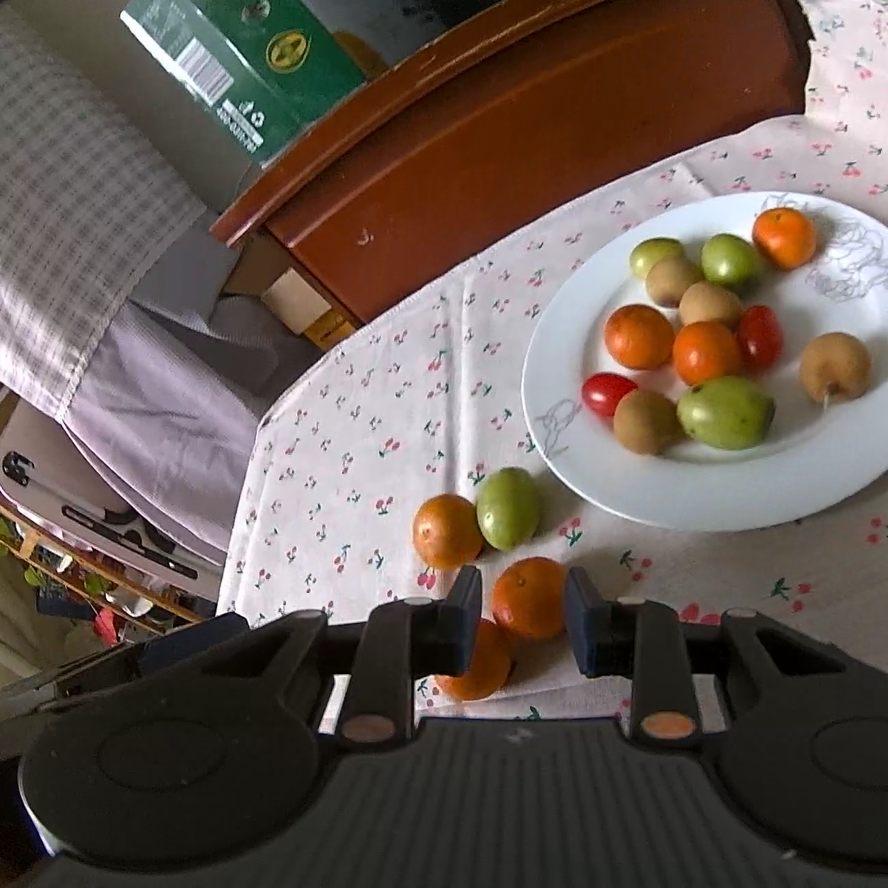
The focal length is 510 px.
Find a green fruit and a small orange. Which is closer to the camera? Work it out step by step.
Green fruit: pixel (509, 509), depth ≈ 21.1 cm
Small orange: pixel (528, 596), depth ≈ 17.8 cm
Compare the depths: 17.8 < 21.1
Closer to the camera: small orange
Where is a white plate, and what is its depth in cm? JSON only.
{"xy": [661, 502], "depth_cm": 18.2}
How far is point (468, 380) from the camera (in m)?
0.31
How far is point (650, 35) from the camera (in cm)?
24.4
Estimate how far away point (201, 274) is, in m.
0.52
